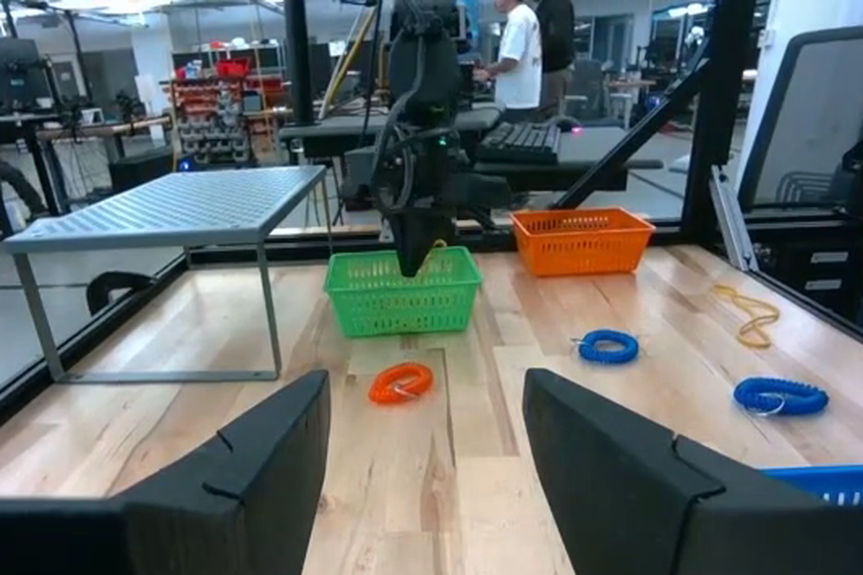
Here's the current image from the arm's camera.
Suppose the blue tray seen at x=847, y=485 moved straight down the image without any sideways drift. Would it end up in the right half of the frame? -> yes
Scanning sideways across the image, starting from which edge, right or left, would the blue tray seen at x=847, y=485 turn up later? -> left
